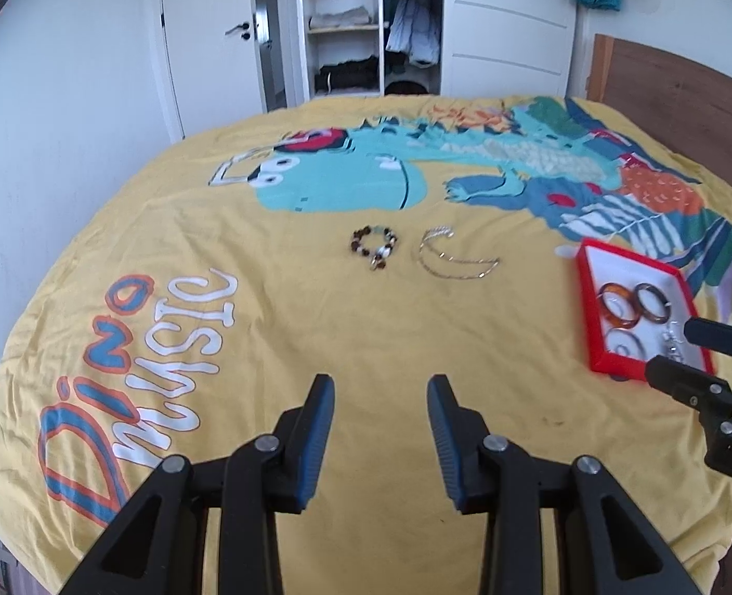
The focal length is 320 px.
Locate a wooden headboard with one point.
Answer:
(698, 95)

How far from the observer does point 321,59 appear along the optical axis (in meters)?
1.472

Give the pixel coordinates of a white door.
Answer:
(209,38)

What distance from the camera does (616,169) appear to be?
59.8cm

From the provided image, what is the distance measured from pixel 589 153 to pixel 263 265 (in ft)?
2.932

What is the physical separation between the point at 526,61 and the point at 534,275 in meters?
1.520

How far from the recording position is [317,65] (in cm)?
143.1

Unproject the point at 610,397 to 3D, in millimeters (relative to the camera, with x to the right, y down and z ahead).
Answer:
(255, 105, 250)

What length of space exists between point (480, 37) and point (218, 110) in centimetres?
158.3

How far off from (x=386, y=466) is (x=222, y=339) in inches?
8.66

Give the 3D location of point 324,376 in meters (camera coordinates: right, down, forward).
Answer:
(-0.015, 0.029, 0.115)

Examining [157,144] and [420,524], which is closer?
[420,524]

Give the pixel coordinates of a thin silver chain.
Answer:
(451,261)

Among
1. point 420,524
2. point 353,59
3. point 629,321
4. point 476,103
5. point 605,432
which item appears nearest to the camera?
point 420,524

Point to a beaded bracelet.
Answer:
[374,247]

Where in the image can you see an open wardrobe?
(370, 22)

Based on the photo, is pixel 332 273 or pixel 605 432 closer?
pixel 605 432

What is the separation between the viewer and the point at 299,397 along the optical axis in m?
0.280

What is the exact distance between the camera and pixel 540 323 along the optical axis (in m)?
0.326

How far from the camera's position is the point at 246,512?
0.178ft

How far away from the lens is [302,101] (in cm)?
133.6

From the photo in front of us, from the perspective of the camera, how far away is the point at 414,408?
27.1 cm
